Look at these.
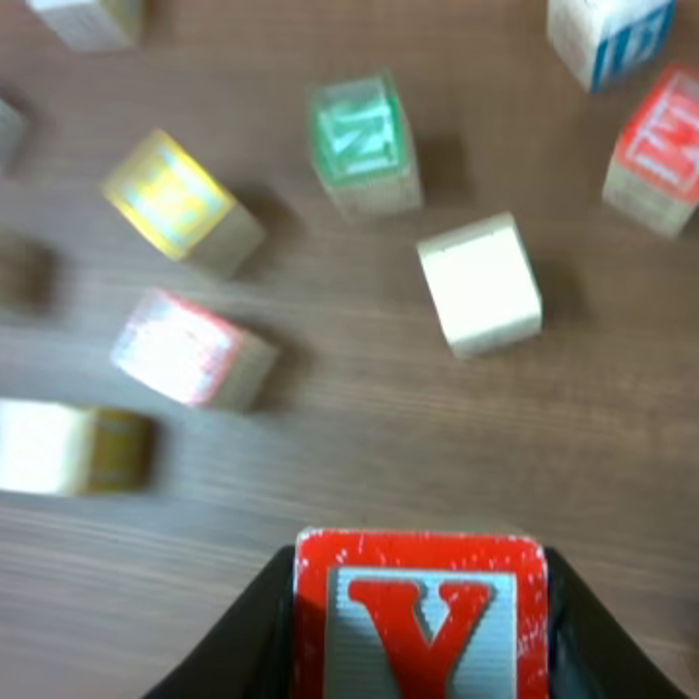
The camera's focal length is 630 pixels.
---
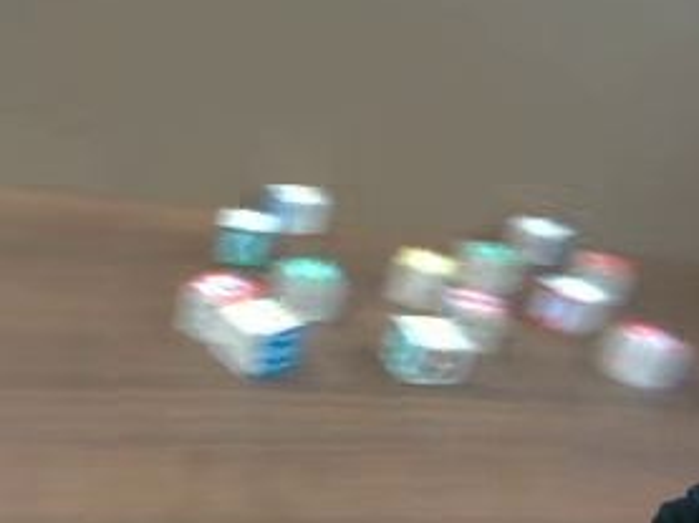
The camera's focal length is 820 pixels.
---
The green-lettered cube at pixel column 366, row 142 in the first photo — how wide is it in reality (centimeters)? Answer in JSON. {"answer_cm": 3.5}
